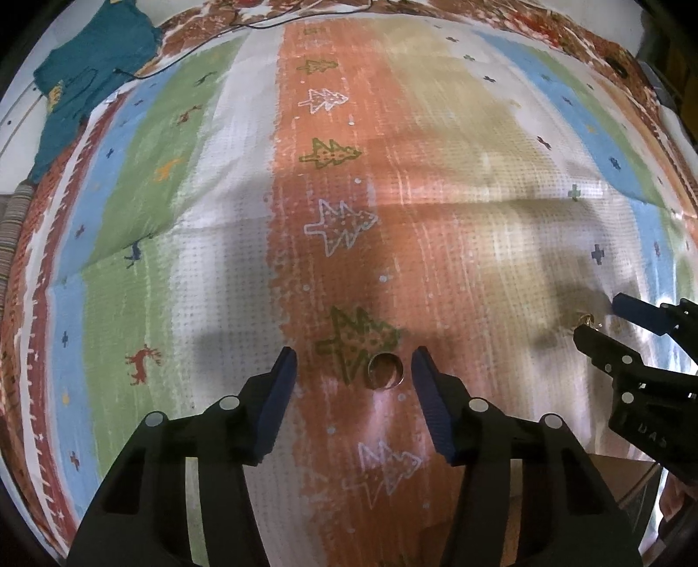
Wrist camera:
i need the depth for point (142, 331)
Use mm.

Its depth is about 130 mm.

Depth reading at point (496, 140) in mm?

It's roughly 171 mm from the lens.

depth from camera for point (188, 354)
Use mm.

Estimated at 126 mm.

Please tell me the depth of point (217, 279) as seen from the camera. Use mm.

The camera is 138 mm from point (217, 279).

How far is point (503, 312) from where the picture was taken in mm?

About 134 mm from the camera.

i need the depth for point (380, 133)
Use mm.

It's 173 mm away.

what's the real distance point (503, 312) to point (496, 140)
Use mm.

approx 141 mm

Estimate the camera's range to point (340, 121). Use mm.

Point (340, 121) sits about 178 mm away.

